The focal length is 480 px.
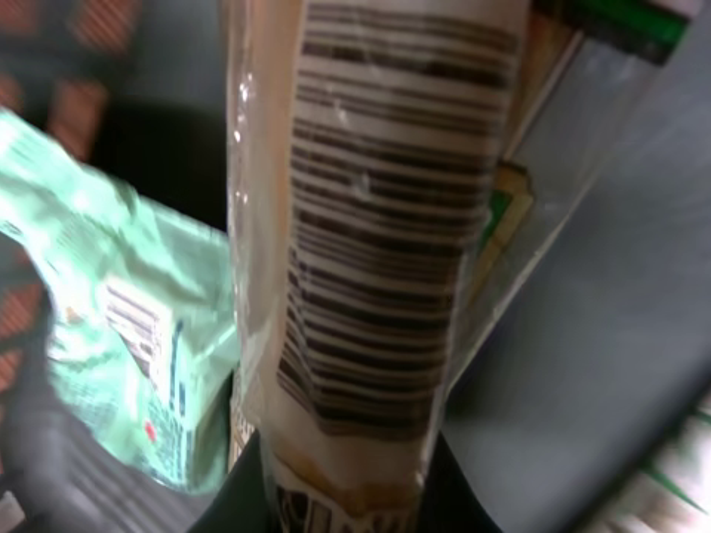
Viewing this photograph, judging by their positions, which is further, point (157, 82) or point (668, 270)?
point (157, 82)

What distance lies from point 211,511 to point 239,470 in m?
0.011

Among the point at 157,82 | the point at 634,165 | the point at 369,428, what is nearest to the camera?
the point at 369,428

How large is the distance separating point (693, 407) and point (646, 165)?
60mm

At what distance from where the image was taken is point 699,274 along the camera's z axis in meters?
0.113

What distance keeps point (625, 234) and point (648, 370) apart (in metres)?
0.035

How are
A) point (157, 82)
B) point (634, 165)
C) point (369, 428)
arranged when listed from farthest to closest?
point (157, 82) → point (634, 165) → point (369, 428)

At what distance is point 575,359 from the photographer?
128 millimetres

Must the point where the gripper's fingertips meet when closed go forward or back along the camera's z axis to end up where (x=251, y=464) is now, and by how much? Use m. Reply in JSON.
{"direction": "back", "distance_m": 0.023}

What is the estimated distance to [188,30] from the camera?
134 mm

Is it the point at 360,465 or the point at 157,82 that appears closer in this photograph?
the point at 360,465

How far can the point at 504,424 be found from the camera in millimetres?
141

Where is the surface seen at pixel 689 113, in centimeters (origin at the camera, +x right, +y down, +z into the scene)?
(7.1, -3.3, 10.5)

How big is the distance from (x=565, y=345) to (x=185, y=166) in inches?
4.82

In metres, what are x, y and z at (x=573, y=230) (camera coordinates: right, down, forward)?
(0.054, -0.009, 0.121)

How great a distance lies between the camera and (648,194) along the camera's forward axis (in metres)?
0.112

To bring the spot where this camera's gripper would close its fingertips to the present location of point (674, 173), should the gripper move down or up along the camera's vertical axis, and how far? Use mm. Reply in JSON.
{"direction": "up", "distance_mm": 55}

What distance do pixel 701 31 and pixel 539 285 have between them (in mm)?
63

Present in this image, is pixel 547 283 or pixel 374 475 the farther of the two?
pixel 547 283

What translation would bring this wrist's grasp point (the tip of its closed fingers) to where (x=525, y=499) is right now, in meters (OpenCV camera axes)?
(0.056, 0.036, 0.050)

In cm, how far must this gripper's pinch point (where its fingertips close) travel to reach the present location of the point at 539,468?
7.8

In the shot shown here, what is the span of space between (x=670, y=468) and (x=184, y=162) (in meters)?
0.156

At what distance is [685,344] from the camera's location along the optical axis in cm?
11.8

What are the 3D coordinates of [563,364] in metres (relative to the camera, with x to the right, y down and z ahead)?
(0.055, 0.026, 0.130)

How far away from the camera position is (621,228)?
0.116m

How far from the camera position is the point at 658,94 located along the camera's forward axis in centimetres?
10.6

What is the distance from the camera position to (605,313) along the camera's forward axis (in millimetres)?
123
